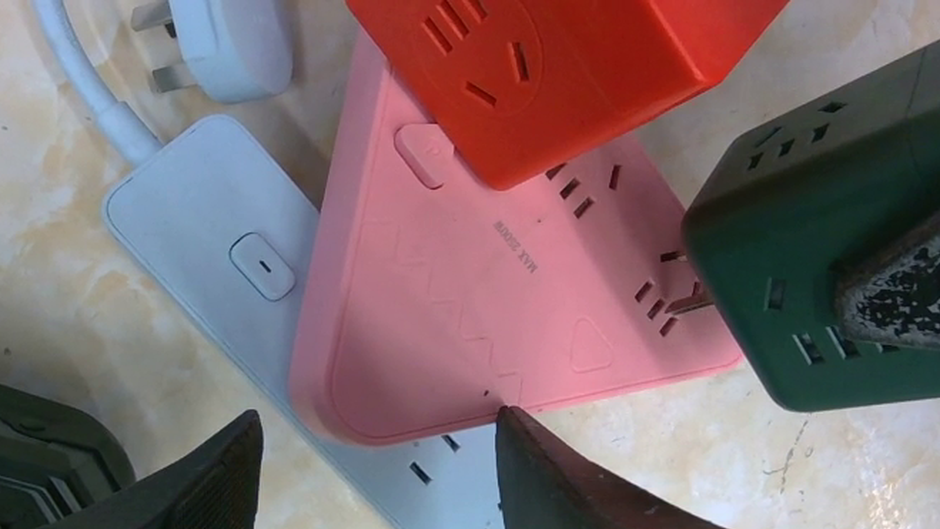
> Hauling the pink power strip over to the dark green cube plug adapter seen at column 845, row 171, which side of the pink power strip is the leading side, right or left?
right
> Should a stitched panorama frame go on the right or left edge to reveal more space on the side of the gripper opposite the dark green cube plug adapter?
left
